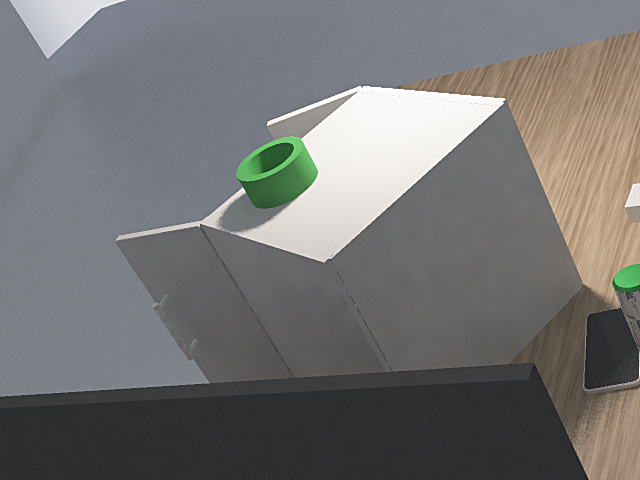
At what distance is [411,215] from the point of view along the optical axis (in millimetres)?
1397

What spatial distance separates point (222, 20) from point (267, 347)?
463.7 centimetres

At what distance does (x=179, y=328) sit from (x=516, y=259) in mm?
554

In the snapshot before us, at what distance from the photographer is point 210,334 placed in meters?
1.722

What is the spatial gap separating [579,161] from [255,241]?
2.299ft

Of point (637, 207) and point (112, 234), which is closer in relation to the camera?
point (637, 207)

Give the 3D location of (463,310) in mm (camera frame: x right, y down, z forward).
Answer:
(193, 95, 1479)

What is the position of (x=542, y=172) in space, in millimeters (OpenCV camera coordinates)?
(389, -118, 1916)

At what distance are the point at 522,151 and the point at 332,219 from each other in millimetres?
288

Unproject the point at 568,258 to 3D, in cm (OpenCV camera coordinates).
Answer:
(35.9, 2.7, 158.5)

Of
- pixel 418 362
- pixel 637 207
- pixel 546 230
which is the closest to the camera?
pixel 418 362

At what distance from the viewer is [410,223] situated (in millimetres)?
1398

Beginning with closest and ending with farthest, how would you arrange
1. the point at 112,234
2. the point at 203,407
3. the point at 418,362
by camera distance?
the point at 203,407
the point at 418,362
the point at 112,234

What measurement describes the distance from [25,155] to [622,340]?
4711 mm

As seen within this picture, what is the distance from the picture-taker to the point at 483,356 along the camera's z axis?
4.975 feet

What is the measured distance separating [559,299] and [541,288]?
4.4cm

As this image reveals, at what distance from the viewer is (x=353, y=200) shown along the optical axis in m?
1.427

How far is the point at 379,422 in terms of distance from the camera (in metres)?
1.039

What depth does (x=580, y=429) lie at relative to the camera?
1.387m

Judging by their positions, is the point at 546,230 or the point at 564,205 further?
the point at 564,205

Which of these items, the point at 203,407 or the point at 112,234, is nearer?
the point at 203,407

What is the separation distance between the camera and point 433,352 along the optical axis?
1.459 meters

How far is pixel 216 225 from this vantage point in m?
1.547
